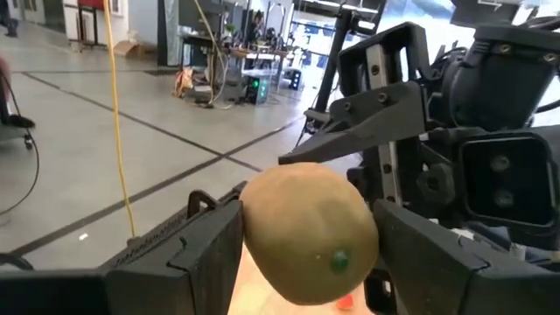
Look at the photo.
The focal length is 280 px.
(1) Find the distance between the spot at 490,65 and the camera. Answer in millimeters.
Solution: The camera is 192 millimeters from the spot at 490,65.
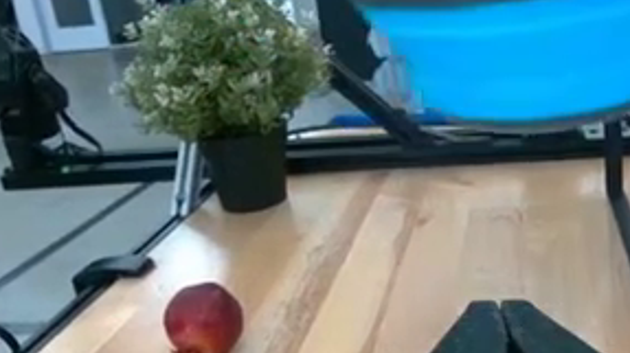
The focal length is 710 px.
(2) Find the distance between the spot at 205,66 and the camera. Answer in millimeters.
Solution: The camera is 618 millimeters from the spot at 205,66.
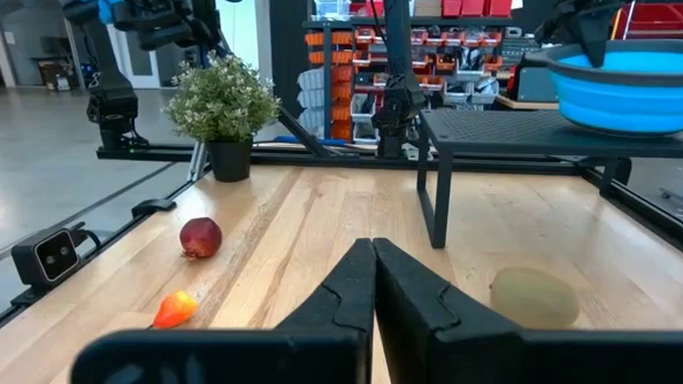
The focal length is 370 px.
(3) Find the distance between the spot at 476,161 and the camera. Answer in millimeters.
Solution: The camera is 759 millimeters from the spot at 476,161.
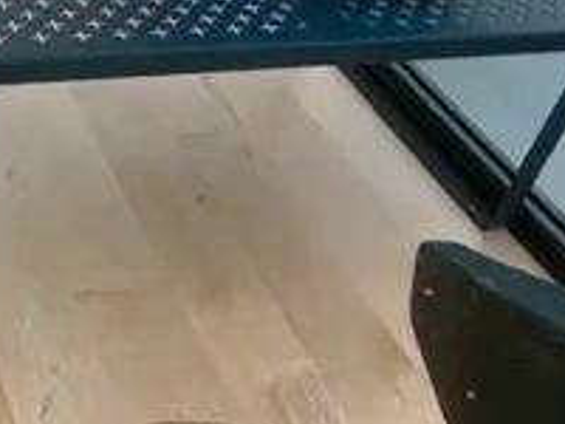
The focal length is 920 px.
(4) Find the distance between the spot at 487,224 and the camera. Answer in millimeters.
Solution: The camera is 544 millimeters from the spot at 487,224.
